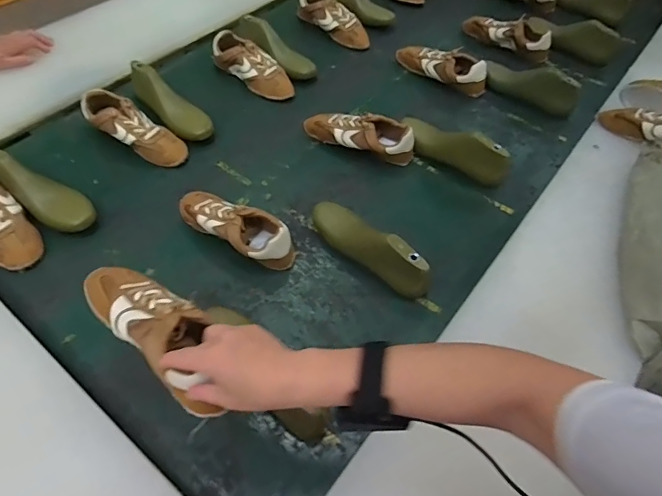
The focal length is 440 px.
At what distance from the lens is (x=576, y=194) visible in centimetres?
72.0

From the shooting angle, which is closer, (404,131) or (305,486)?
(305,486)

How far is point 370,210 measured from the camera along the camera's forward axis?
0.811 meters

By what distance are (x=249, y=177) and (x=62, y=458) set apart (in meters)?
0.529

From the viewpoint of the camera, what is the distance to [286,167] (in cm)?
86.3

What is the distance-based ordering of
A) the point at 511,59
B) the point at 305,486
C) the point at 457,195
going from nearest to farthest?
the point at 305,486
the point at 457,195
the point at 511,59

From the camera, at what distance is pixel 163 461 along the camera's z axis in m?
0.552

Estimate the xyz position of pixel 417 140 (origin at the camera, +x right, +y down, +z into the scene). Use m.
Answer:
(0.177, -0.220, 0.896)

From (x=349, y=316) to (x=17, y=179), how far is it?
589 millimetres

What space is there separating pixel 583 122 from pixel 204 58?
0.896 meters

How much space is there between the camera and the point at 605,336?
2.090 ft

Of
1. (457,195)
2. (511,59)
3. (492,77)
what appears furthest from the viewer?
(511,59)

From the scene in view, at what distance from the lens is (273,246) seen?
68.2 cm

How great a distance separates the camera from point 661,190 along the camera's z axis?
2.571 ft

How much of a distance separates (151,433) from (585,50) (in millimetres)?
1283

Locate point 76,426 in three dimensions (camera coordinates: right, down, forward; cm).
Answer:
(-30.3, 21.3, 52.4)

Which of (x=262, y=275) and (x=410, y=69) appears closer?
(x=262, y=275)

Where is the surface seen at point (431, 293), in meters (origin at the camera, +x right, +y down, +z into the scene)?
(0.164, 0.075, 0.718)

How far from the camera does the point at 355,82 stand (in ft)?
3.462

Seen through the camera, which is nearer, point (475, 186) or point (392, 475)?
point (392, 475)

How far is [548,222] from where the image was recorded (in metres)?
0.701

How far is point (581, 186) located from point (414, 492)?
0.559m

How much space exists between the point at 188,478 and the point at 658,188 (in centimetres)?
89.3
